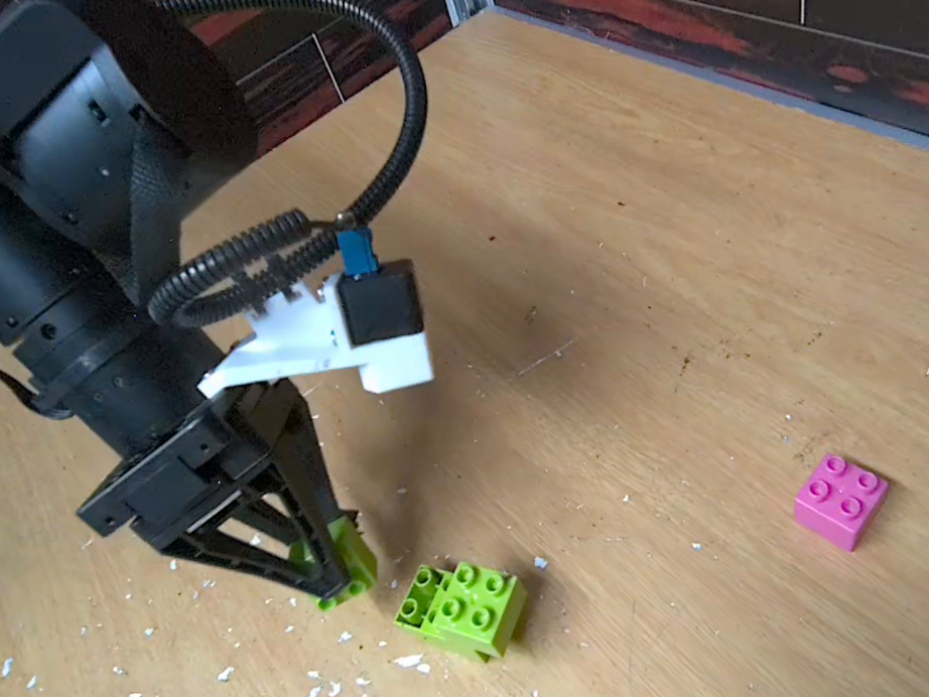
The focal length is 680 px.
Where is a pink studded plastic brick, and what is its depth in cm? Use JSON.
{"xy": [838, 499], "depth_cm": 32.2}
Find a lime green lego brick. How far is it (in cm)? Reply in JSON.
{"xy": [483, 599], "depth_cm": 32.8}
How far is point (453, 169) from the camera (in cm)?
60.3
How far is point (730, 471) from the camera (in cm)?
36.6
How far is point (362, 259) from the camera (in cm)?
25.7
